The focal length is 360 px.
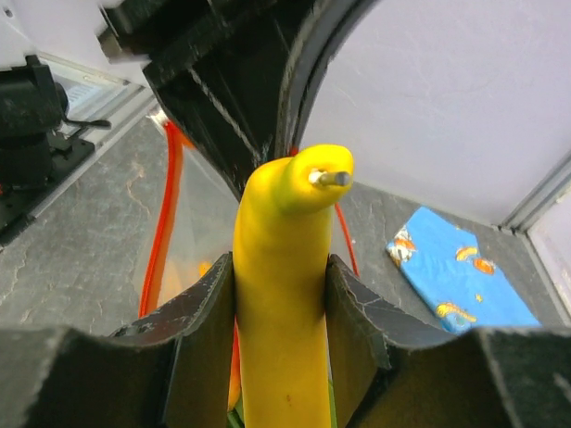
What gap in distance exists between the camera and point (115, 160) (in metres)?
0.50

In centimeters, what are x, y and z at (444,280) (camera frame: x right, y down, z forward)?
(22.0, 9.2, 49.8)

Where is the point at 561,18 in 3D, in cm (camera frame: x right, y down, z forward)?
(38.5, -27.2, 50.4)

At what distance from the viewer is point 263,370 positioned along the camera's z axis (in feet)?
0.42

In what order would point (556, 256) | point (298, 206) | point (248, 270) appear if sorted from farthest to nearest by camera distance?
point (556, 256)
point (248, 270)
point (298, 206)

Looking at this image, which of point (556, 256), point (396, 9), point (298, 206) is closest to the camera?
point (298, 206)

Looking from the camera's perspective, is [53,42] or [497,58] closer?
[497,58]

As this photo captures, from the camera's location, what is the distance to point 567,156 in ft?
2.04

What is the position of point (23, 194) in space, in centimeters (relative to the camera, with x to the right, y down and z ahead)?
(-29.6, -2.3, 40.6)

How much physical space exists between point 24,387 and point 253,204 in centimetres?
8.3

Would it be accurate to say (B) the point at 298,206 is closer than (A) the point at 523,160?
Yes

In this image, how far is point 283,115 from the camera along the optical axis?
139mm

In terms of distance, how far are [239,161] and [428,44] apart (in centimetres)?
51.3

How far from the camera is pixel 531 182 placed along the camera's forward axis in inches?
26.25

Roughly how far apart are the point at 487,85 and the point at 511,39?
7.0 cm

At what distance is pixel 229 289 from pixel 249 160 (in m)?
0.07

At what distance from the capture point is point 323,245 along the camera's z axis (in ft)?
0.40

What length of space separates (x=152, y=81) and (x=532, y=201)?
2.445 ft

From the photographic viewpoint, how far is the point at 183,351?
65mm

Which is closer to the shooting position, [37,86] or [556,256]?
[37,86]

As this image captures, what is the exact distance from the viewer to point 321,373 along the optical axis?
13.5cm

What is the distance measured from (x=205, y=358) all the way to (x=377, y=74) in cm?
59.7

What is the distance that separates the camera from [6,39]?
12.61 inches
